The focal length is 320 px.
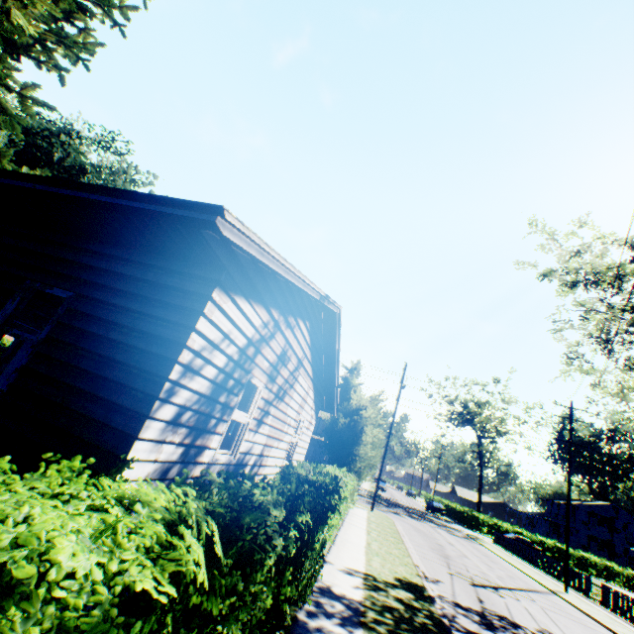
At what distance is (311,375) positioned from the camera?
1063 cm

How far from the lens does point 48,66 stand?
7492 mm

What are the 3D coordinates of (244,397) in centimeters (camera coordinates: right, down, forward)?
(-320, 355, 1394)

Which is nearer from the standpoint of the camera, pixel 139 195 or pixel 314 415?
pixel 139 195

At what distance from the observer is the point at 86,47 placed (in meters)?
7.42

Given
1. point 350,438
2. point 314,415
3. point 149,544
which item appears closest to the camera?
point 149,544

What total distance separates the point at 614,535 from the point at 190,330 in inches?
3033

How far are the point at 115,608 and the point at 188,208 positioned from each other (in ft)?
10.1

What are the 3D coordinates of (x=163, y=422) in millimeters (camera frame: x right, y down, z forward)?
(-1907, 1314, 3949)

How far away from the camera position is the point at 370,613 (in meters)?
6.65

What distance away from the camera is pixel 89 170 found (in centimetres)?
2636

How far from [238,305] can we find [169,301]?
1011 millimetres

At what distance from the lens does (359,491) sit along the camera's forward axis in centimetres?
3709

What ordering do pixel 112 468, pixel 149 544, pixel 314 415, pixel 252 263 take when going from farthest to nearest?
pixel 314 415 > pixel 252 263 > pixel 112 468 > pixel 149 544

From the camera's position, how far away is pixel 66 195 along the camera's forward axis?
3.73 meters

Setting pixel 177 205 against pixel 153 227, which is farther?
pixel 153 227

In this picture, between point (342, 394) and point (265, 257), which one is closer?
point (265, 257)

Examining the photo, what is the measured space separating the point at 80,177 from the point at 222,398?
31.8 m

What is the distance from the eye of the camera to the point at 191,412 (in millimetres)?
4473

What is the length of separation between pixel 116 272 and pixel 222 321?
68.6 inches

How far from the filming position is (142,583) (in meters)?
1.58

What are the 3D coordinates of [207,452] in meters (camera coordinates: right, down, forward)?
(-1.78, 2.20, 5.17)

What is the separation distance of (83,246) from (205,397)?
123 inches
